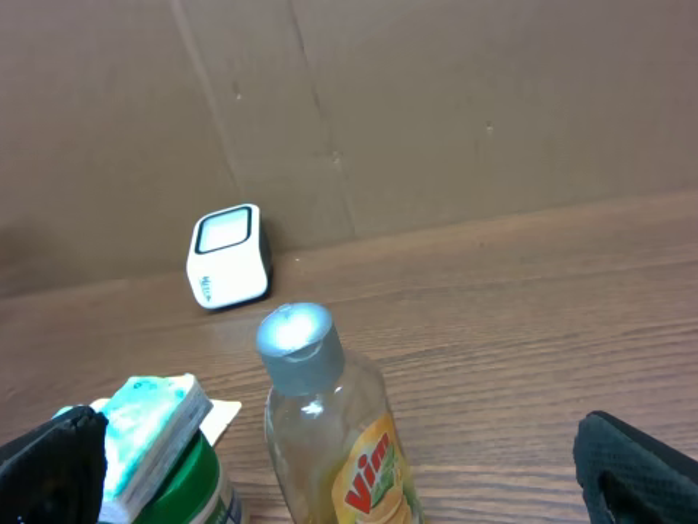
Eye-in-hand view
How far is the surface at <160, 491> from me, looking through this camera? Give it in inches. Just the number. 9.0
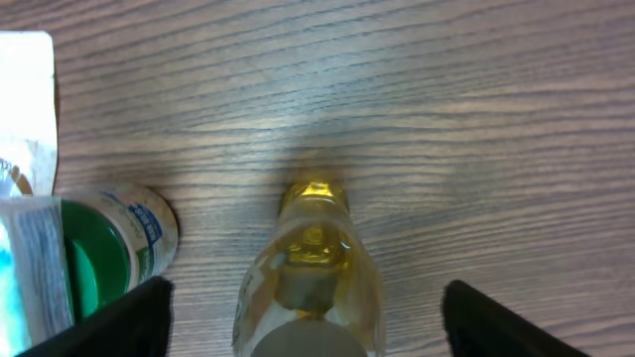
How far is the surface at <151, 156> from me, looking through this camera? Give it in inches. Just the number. 8.2
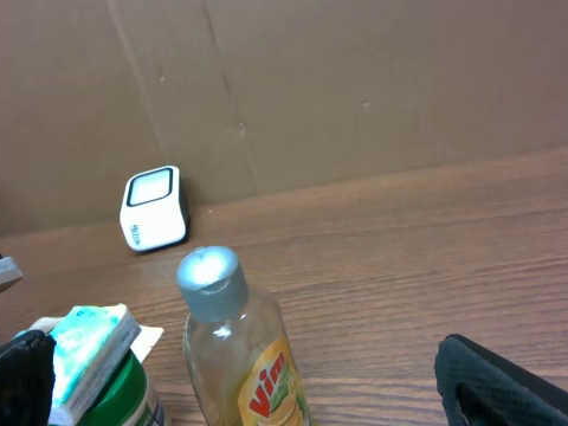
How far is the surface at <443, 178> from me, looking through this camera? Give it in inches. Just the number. 22.0
